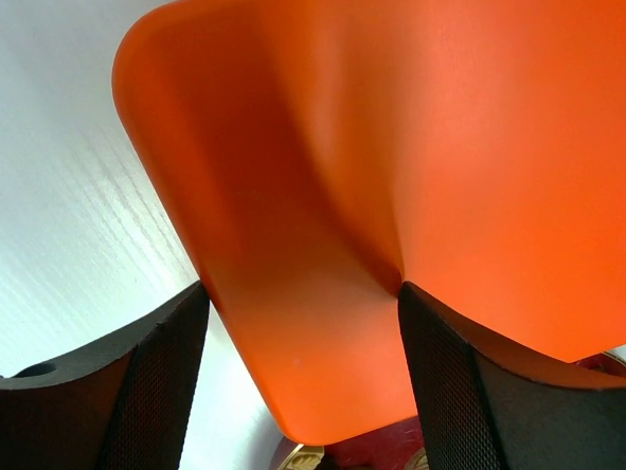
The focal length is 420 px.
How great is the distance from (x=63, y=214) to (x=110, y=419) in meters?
0.14

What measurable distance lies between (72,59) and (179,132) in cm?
7.7

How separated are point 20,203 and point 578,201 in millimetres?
217

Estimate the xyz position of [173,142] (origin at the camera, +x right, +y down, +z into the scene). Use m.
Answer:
(-0.037, -0.024, 0.110)

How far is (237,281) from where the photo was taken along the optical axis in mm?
133

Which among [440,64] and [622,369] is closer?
[440,64]

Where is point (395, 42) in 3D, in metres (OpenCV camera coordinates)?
(0.021, -0.050, 0.108)

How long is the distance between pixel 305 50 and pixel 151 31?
37mm

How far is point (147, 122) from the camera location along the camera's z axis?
10.6 cm

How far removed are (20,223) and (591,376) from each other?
0.20 metres

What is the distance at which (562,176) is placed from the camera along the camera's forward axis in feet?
0.45

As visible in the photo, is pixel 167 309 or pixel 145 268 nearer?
pixel 167 309

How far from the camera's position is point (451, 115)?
0.394ft

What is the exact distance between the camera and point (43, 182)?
0.556 feet

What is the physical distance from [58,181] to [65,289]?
0.06 m

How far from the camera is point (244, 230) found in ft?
0.41

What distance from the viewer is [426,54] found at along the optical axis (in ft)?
0.36

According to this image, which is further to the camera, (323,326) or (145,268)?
(145,268)

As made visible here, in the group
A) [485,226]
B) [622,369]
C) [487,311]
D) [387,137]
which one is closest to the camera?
[387,137]

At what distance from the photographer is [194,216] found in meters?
0.12

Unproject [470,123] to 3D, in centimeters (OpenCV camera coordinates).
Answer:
(4.6, -3.3, 12.2)

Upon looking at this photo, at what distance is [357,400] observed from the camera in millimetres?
170

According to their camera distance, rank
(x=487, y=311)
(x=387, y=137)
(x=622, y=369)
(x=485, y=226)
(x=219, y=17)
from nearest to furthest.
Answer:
(x=219, y=17) < (x=387, y=137) < (x=485, y=226) < (x=487, y=311) < (x=622, y=369)
